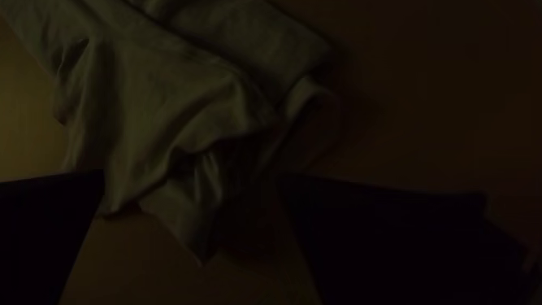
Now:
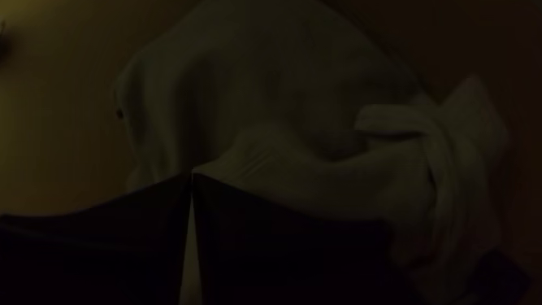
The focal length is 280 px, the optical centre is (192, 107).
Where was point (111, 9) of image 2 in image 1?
[31, 11]
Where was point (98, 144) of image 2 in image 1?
[36, 97]
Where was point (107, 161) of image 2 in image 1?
[43, 104]
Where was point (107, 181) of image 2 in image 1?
[45, 117]
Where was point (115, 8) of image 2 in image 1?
[33, 10]
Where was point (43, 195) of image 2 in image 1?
[11, 153]
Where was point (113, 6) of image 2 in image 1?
[32, 9]
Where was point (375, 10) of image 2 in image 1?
out of view
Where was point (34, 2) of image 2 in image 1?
out of view
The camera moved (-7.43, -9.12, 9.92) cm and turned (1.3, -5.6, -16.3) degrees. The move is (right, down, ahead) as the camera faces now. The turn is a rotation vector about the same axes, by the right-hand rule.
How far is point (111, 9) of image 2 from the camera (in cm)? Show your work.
In image 1: (31, 11)
Lens distortion: too large to triangulate
Depth by eye: about 30.1 cm
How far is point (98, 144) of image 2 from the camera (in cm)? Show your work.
In image 1: (36, 97)
Lens distortion: too large to triangulate
Depth by eye: about 24.4 cm
